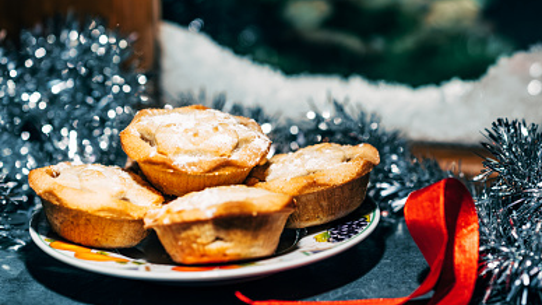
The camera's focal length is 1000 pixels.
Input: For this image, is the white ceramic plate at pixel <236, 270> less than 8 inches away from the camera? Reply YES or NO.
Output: NO
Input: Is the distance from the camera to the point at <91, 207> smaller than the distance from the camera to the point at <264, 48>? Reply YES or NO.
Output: YES
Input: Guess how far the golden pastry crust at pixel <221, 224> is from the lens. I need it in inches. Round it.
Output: 19
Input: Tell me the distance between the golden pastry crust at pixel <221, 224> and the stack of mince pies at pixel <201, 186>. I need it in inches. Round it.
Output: 2
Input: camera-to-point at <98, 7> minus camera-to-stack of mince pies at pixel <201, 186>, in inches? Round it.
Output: 7
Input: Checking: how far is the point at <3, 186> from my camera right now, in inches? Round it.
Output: 23
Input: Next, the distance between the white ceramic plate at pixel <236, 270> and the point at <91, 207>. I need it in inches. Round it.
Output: 3
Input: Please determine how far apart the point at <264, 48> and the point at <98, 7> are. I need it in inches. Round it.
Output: 5
